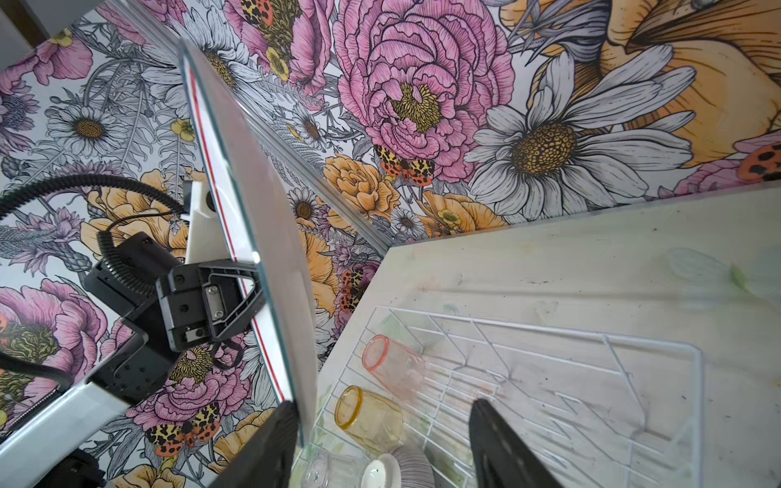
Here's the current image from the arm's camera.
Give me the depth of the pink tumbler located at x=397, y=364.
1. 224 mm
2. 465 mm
2.
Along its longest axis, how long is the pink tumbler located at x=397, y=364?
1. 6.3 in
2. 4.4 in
2.
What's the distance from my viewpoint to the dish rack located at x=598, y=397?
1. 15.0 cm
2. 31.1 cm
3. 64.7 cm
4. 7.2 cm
2.
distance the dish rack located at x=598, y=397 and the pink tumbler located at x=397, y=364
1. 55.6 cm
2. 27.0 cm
2.
